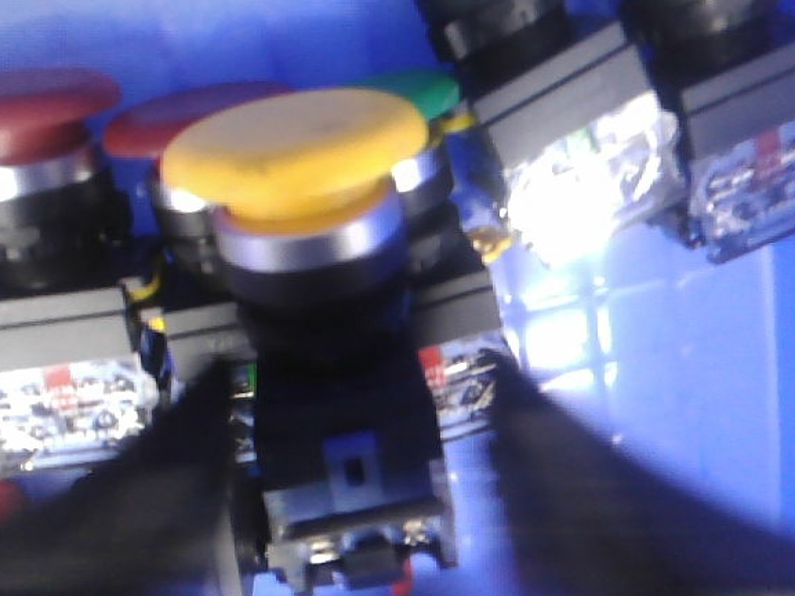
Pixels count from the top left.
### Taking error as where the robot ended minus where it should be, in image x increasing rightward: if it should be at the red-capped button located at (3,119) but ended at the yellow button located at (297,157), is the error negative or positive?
positive

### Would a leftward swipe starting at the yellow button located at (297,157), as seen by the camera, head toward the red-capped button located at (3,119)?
yes

